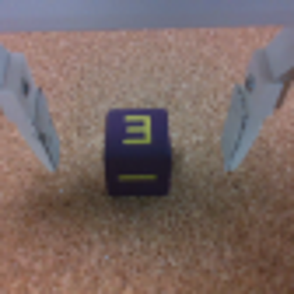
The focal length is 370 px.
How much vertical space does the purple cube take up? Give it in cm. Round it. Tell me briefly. Its top is 4 centimetres up.
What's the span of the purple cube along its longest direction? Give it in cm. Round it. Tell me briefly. Around 5 centimetres long.
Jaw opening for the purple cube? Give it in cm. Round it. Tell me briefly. roughly 3 centimetres
